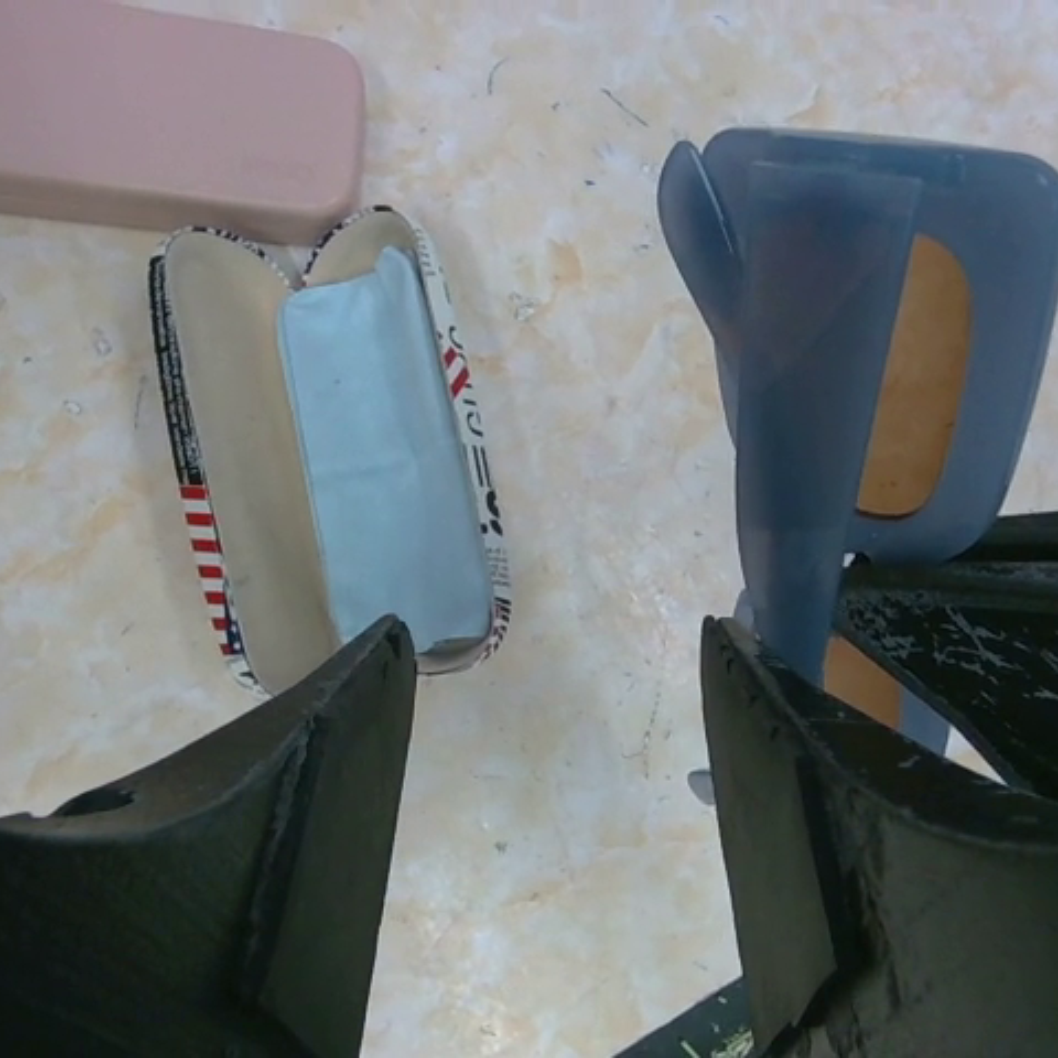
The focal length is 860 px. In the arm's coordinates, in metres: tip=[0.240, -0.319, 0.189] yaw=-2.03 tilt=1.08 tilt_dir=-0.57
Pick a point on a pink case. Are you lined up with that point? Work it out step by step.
Pink case: at (93, 111)
Where the gripper would land if lowered vertically: (469, 675)
Offset right in the image: about -0.134 m
Offset up in the image: about 0.185 m
Image right, in the arm's axes = (cos(yaw), sin(yaw)) = (cos(-2.03), sin(-2.03)) = (-0.443, -0.896)
Image up, in the arm's axes = (-sin(yaw), cos(yaw)) = (0.896, -0.443)
Move = offset right * image right + offset up * image up = -0.134 * (-0.443, -0.896) + 0.185 * (0.896, -0.443) = (0.225, 0.038) m
Goal = tip + move = (0.240, -0.319) + (0.225, 0.038) = (0.465, -0.281) m
Distance to move = sqrt(0.225^2 + 0.038^2) = 0.228 m
Lined up (within 0.02 m)? 0.228 >= 0.02, so no
